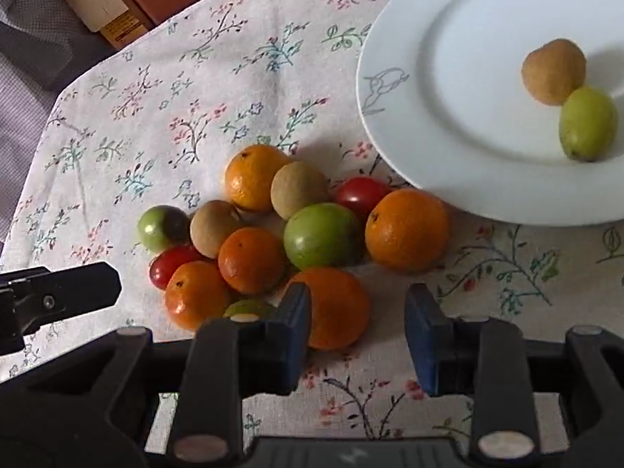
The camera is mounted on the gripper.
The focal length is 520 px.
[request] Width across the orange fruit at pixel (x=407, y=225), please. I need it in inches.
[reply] 1.2 in
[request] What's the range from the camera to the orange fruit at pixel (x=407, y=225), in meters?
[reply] 0.188 m
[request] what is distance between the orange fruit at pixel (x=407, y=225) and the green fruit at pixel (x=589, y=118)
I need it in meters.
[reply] 0.080 m
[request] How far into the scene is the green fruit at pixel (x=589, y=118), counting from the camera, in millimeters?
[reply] 181 mm
